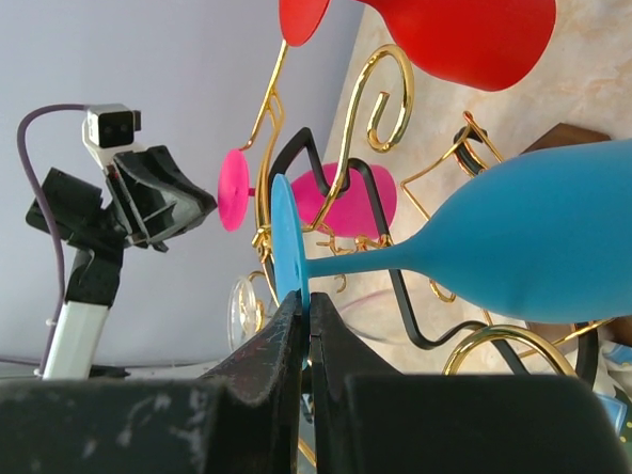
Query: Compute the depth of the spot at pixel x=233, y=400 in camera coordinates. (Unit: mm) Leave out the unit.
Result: 33
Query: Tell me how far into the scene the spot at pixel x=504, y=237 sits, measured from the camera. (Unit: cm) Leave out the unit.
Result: 15.5
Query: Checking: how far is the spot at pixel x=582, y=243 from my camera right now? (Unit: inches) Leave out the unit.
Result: 5.6
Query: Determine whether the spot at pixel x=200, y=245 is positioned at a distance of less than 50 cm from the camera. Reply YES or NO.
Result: NO
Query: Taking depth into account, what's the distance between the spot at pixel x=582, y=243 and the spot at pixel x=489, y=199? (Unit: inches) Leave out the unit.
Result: 1.4
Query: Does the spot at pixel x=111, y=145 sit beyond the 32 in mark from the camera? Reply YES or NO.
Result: NO
